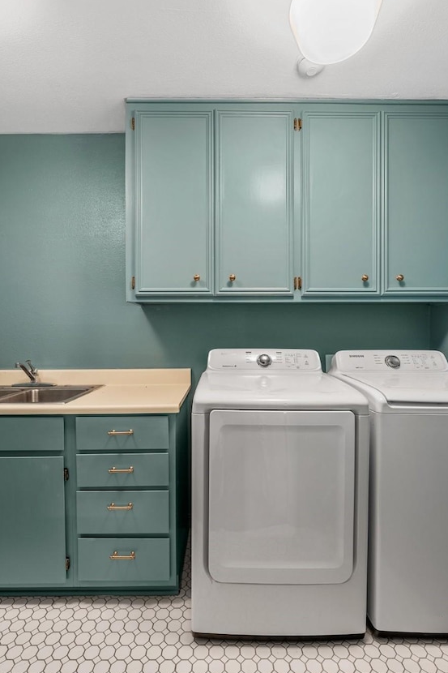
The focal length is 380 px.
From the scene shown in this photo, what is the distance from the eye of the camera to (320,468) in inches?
58.8

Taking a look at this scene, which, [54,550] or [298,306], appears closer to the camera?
[54,550]

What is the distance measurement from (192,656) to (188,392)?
116cm

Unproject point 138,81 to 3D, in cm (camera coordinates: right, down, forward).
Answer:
(-42, -125, 188)

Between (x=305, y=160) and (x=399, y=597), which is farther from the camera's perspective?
(x=305, y=160)

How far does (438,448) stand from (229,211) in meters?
1.46

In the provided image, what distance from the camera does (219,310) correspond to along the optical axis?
237cm

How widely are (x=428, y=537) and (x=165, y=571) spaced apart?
112 centimetres

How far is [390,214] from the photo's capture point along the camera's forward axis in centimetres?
205

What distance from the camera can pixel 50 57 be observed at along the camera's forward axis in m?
1.70

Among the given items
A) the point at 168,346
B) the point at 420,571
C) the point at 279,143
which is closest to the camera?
the point at 420,571

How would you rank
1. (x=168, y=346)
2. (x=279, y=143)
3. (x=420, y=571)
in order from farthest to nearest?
(x=168, y=346) > (x=279, y=143) > (x=420, y=571)

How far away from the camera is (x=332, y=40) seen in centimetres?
107

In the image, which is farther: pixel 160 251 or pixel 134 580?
pixel 160 251

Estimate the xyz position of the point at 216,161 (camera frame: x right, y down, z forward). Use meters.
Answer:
(-0.04, -0.92, 2.01)

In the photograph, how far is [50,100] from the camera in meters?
2.01

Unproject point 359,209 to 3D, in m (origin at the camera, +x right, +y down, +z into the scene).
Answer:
(0.72, -0.67, 2.05)

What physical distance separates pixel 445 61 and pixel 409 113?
11.4 inches

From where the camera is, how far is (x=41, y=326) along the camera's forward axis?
93.4 inches

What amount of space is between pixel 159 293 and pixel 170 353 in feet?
1.61

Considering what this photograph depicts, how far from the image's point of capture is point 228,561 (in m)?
1.50

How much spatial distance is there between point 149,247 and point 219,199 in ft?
1.46

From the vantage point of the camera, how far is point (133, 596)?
5.82 ft
